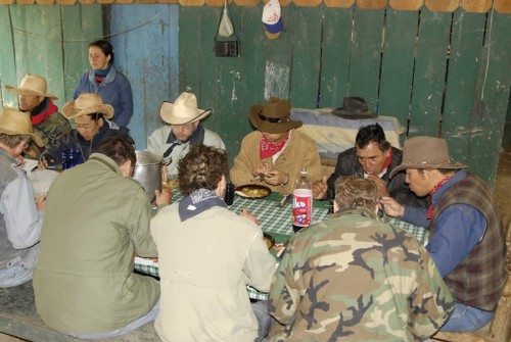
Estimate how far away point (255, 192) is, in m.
4.660
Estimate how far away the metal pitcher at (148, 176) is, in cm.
412.1
